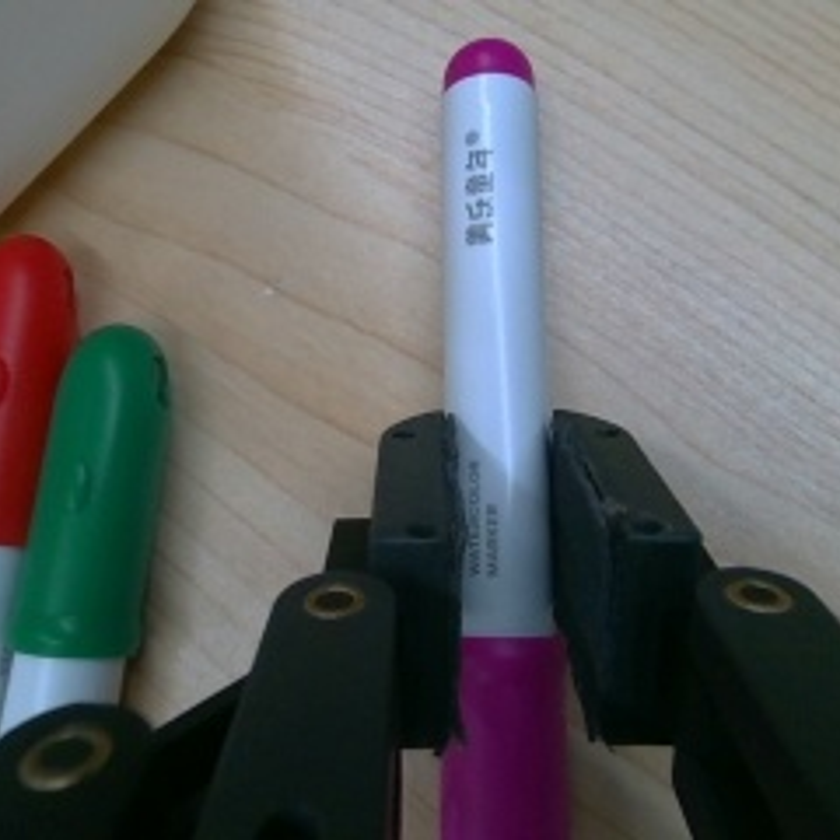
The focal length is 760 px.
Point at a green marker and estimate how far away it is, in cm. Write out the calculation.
Position in the image: (92, 537)
Opposite edges: (33, 523), (151, 542)
Size in pixels = √((151 − 33)² + (542 − 523)²) = 120 px
Actual size ≈ 1.6 cm
Depth = focal length × actual size / size in pixels = 760 × 1.6 / 120 = 10.1 cm
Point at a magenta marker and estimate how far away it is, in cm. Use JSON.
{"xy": [509, 761], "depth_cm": 8.0}
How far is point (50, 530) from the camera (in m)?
0.104
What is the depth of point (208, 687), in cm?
11.1
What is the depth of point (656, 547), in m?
0.067
